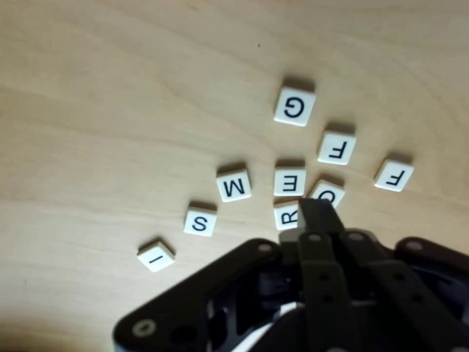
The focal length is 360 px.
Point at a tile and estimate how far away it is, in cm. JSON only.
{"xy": [296, 100], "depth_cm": 18.6}
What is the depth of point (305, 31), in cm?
17.2
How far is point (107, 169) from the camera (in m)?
0.202
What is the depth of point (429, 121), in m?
0.203
